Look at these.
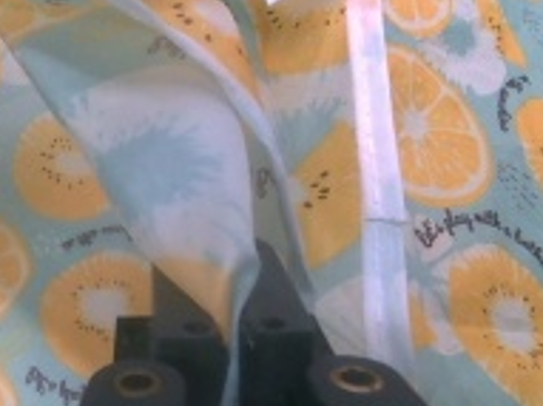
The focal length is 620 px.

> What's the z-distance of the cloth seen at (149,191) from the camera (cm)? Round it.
About 10 cm
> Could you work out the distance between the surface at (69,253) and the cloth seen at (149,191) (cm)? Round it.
About 12 cm
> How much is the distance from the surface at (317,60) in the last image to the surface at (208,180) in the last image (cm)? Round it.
About 6 cm
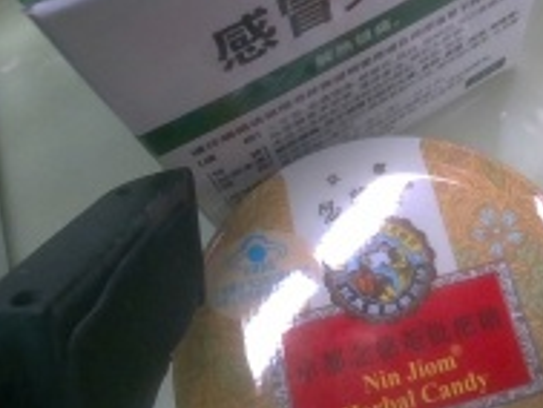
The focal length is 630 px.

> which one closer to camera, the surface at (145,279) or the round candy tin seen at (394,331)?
The surface at (145,279)
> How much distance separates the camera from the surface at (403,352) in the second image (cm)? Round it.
About 10 cm
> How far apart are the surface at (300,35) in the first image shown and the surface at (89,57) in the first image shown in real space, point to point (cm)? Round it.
About 6 cm
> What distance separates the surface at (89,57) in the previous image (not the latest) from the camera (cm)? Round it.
About 11 cm
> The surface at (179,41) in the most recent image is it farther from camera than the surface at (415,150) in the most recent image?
No
